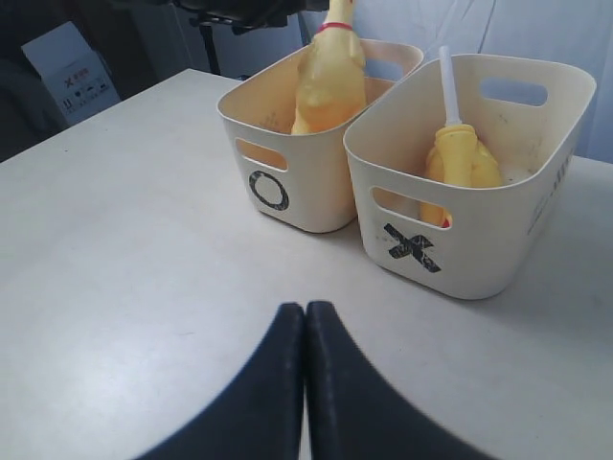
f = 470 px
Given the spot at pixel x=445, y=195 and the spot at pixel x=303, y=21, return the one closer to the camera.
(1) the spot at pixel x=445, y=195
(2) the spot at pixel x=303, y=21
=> 1
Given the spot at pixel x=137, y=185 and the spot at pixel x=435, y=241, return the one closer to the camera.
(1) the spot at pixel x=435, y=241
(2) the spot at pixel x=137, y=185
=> 1
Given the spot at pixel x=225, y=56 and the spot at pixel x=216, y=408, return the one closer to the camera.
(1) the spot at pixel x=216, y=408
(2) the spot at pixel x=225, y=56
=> 1
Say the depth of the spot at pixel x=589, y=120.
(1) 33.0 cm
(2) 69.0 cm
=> 2
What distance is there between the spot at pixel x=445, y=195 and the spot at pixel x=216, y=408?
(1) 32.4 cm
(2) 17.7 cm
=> 1
